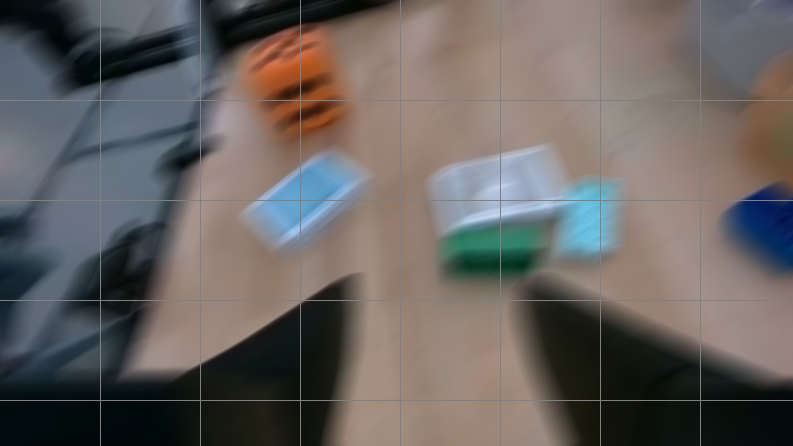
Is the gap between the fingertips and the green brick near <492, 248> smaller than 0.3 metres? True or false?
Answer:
True
